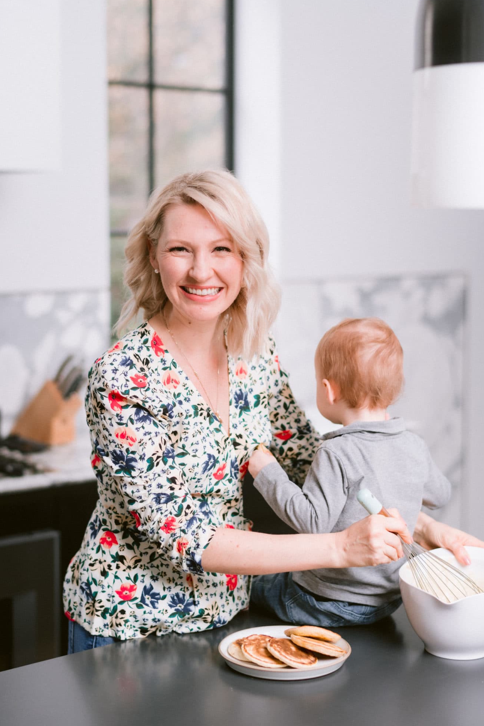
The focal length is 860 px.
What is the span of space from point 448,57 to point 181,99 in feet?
6.96

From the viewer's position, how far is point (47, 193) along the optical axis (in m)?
2.72

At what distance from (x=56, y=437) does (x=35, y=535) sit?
0.47 metres

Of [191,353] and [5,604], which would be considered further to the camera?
[5,604]

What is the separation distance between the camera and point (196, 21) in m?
3.30

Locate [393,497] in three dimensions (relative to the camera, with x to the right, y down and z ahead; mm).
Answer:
(230, 204, 1310)

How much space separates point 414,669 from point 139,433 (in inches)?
19.2

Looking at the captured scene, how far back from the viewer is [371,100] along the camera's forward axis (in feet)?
11.1

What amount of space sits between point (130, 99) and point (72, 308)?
923mm

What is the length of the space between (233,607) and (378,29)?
264 cm

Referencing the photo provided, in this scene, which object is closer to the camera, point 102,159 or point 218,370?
point 218,370

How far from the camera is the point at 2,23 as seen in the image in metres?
2.24

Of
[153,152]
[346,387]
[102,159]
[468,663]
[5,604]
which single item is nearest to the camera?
[468,663]

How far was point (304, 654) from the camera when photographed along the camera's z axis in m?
1.13

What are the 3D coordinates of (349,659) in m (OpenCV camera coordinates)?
(0.15, 0.40, 1.17)

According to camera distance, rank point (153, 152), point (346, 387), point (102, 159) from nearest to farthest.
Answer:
point (346, 387), point (102, 159), point (153, 152)

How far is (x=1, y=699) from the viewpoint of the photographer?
1.06 meters

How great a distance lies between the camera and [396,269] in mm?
3554

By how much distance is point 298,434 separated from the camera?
1.51m

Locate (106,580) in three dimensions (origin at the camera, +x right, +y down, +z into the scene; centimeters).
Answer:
(-21, 34, 134)

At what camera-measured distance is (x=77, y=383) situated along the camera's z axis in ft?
9.07

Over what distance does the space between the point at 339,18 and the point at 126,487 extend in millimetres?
2558
